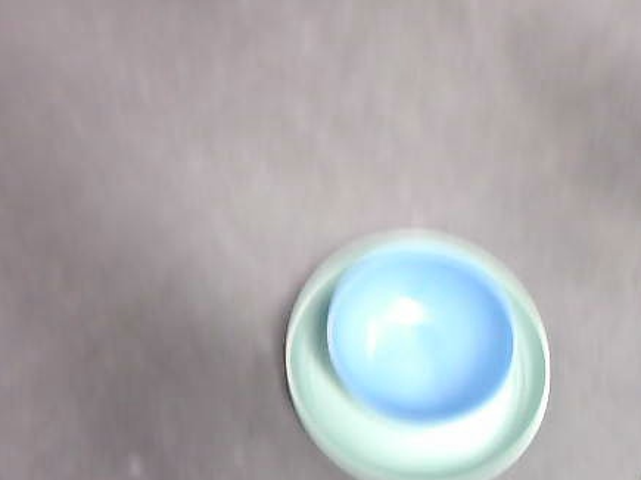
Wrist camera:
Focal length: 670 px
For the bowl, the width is 13.8 cm.
